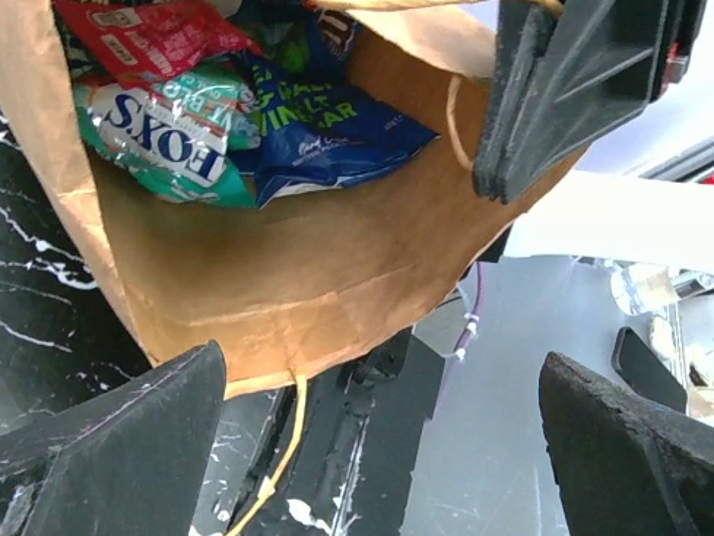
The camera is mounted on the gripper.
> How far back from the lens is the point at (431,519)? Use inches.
Its depth is about 17.2 in.
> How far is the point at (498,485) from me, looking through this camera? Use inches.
Roughly 19.6 in from the viewpoint.
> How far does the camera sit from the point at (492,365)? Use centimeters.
It's about 56.0 cm away.
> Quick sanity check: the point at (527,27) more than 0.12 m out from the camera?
Yes
